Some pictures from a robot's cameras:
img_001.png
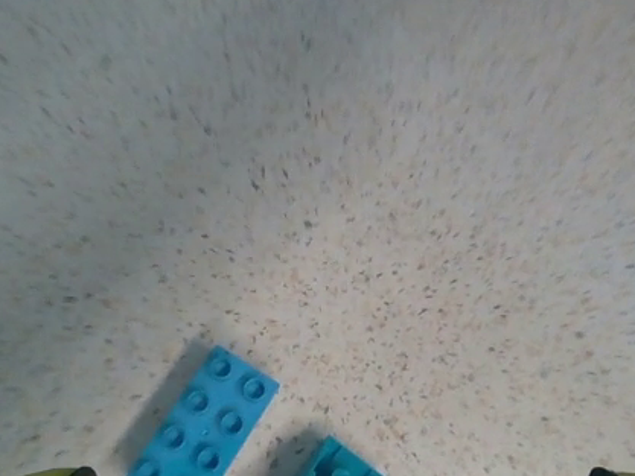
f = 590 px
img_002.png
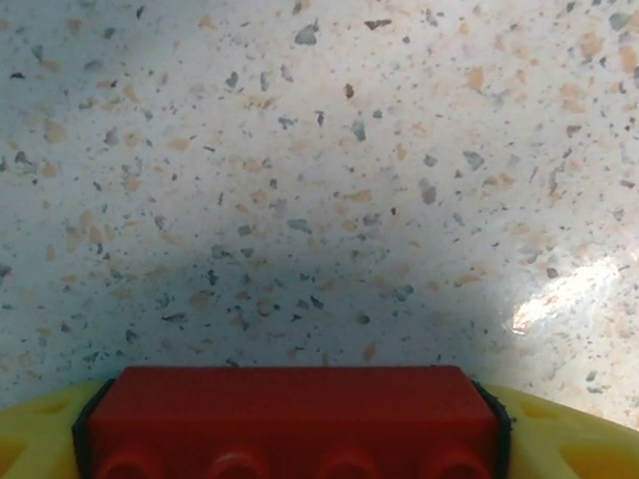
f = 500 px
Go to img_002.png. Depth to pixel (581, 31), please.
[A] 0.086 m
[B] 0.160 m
A
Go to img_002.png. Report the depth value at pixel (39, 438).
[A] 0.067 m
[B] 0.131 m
A
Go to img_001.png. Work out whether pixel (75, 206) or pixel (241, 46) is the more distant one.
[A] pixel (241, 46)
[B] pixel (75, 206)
A
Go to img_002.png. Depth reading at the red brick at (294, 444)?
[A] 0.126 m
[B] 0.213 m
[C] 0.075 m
C
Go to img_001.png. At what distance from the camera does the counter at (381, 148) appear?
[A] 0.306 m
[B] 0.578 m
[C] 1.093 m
A
